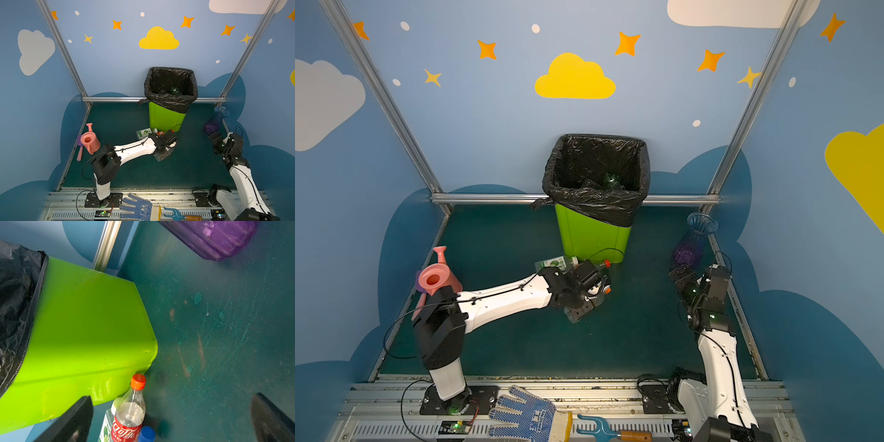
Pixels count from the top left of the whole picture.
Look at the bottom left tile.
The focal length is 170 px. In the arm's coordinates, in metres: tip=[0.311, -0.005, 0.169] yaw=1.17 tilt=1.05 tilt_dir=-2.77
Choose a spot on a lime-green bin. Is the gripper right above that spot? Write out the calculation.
Lime-green bin: pixel (86, 331)
Going straight down, the gripper lands at: (269, 373)
Offset right in the image ≈ -0.219 m
Offset up in the image ≈ 0.053 m
Image right, in the arm's axes = (cos(yaw), sin(yaw)) = (cos(1.17), sin(1.17)) = (0.390, 0.921)
Image up, in the arm's axes = (-sin(yaw), cos(yaw)) = (-0.921, 0.390)
Move = offset right × image right + offset up × image up = -0.219 × (0.390, 0.921) + 0.053 × (-0.921, 0.390) = (-0.134, -0.181) m
Target = tip + move = (0.311, -0.005) + (-0.134, -0.181) = (0.177, -0.186) m
Distance to move = √((-0.134)² + (-0.181)²) = 0.225 m
Lined up (within 0.02 m)? 0.225 ≥ 0.02, so no
